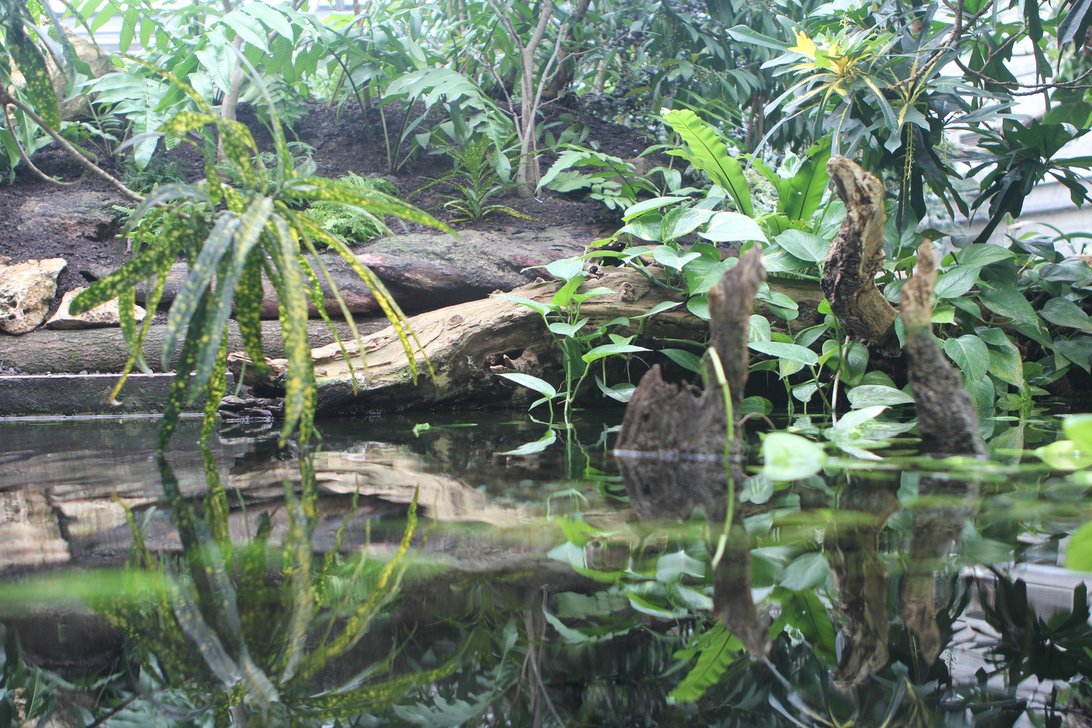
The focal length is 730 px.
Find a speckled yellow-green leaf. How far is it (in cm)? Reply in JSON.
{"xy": [294, 331], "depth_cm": 82.5}
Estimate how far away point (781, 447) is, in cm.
82.2
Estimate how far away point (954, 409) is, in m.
0.921
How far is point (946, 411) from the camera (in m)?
0.927
